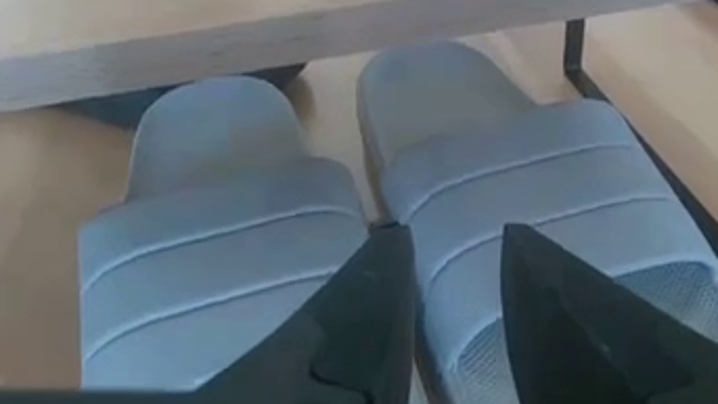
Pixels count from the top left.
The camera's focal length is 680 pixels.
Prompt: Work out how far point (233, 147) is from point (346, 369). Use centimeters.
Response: 24.9

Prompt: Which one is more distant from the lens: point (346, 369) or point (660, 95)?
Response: point (660, 95)

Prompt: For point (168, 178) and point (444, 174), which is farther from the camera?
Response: point (168, 178)

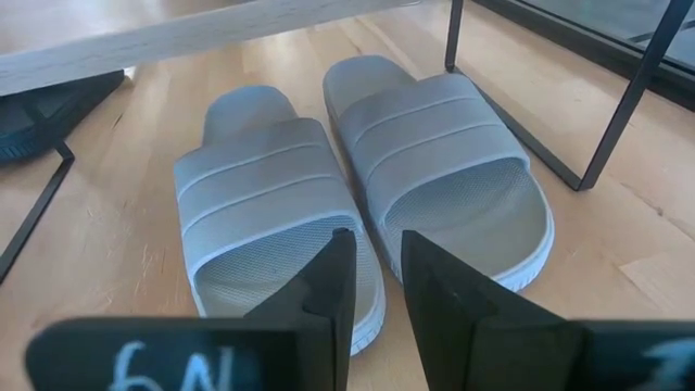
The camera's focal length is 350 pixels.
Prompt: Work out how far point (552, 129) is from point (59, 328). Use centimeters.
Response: 30.8

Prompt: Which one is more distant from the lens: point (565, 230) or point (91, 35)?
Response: point (565, 230)

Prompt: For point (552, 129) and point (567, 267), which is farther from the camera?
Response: point (552, 129)

